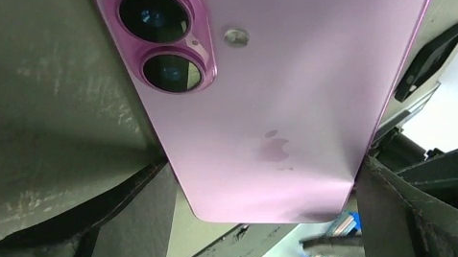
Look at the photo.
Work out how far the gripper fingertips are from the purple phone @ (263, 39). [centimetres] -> around 7.2 cm
